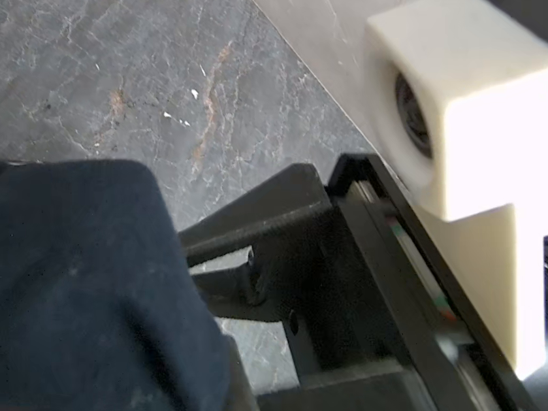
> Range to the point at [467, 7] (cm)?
8.5
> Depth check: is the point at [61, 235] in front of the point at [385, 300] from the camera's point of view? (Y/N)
Y
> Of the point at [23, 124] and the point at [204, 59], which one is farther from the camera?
point at [204, 59]
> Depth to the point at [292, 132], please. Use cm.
56.3
